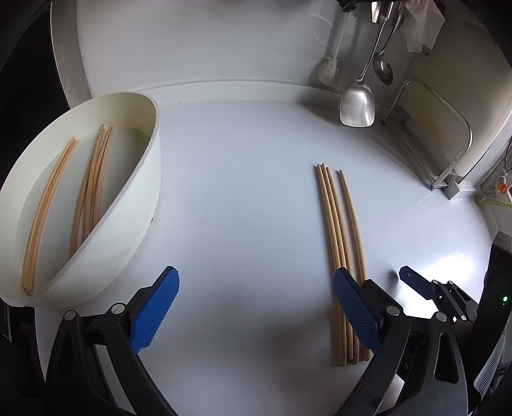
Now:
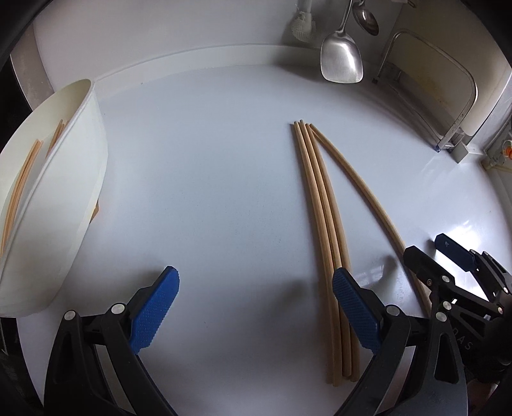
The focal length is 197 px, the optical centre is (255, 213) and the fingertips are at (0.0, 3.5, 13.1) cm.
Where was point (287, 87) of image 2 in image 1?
[311, 129]
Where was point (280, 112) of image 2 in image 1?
[305, 154]
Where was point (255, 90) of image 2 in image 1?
[285, 130]
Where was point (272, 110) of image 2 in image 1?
[299, 151]
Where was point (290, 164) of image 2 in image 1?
[312, 202]
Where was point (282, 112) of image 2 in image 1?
[307, 154]
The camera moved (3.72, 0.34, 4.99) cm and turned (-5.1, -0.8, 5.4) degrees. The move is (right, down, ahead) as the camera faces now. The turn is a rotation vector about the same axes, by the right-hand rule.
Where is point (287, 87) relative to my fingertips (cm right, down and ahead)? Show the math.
Same point in image 1: (311, 129)
Lens distortion: significant, but it mostly cancels in the depth
Corrected for the turn = (311, 129) rotated by (5.1, 0.8, -5.4) degrees = (307, 102)
Disparity in x = 307 − 287 = 20 px
Pixels from centre = 307 − 255 = 52 px
Depth = (focal length × move right − pixels from centre × move ahead) / disparity = (197 × 3.72 − 52 × 4.99) / 20 = (732.84 − 259.48) / 20 = 473.36 / 20 = 23.7 cm
Right of the camera ≈ 4.6 cm
Down from the camera ≈ -18.0 cm
From the fingertips = (right, down, depth) − fingertips = (4.6, -18.0, 23.7) − (0.0, 3.5, 13.1) = (4.6, -21.5, 10.6) cm
Between the fingers? no
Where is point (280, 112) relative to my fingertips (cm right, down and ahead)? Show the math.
Same point in image 1: (305, 154)
Lens distortion: significant, but it mostly cancels in the depth
Corrected for the turn = (305, 154) rotated by (5.1, 0.8, -5.4) degrees = (303, 129)
Disparity in x = 303 − 280 = 23 px
Pixels from centre = 303 − 255 = 48 px
Depth = (focal length × move right − pixels from centre × move ahead) / disparity = (197 × 3.72 − 48 × 4.99) / 23 = (732.84 − 239.52) / 23 = 493.32 / 23 = 21.4 cm
Right of the camera ≈ 3.0 cm
Down from the camera ≈ -12.2 cm
From the fingertips = (right, down, depth) − fingertips = (3.0, -12.2, 21.4) − (0.0, 3.5, 13.1) = (3.0, -15.7, 8.3) cm
Between the fingers? no
